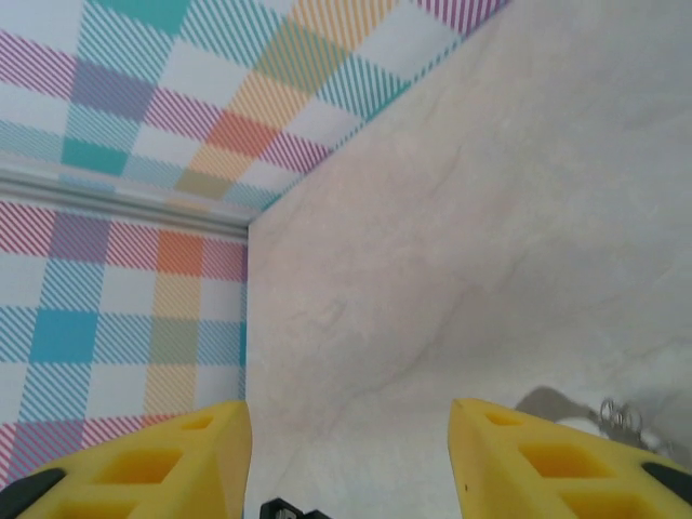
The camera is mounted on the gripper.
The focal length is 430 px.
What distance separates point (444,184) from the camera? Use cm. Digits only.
44.8
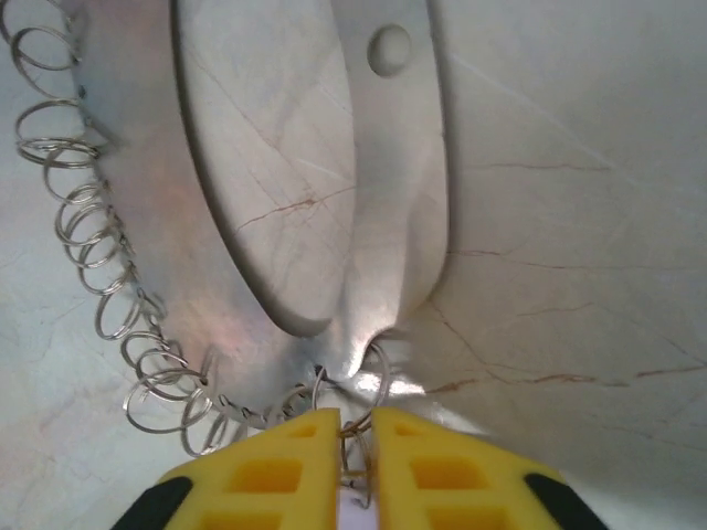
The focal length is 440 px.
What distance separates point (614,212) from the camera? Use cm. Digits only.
7.3
